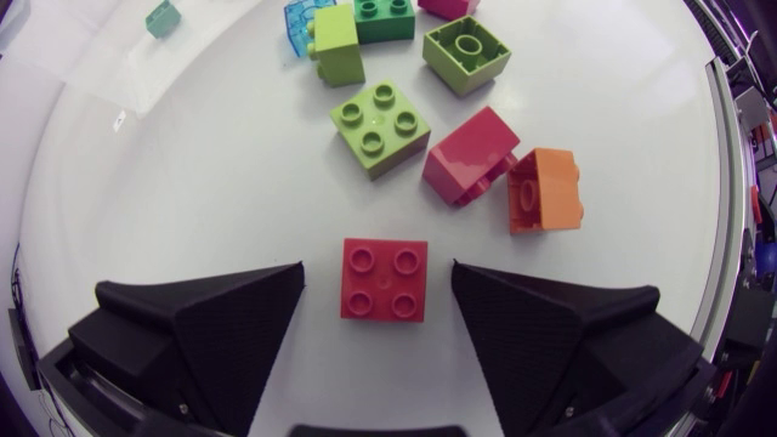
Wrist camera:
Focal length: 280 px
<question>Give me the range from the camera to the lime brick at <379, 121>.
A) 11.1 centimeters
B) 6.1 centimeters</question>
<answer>A</answer>
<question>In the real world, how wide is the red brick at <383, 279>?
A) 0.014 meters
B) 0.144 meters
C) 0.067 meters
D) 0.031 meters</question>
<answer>D</answer>
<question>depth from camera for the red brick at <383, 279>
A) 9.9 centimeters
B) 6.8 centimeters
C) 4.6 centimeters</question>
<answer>A</answer>
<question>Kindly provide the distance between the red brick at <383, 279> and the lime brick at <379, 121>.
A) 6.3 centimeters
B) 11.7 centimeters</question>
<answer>A</answer>
